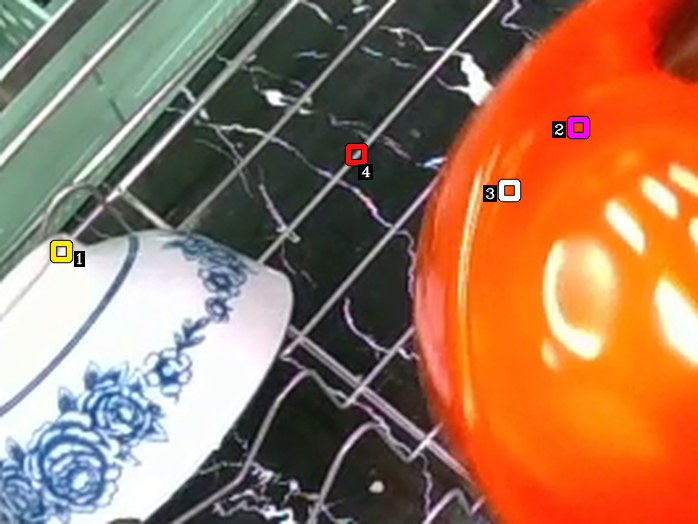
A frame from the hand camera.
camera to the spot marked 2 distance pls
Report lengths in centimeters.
18.4 cm.
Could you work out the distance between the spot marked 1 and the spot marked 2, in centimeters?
17.6 cm.
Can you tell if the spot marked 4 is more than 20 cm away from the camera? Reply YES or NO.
YES.
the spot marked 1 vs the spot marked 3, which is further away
The spot marked 1.
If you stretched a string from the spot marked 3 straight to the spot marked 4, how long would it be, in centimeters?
24.4 cm.
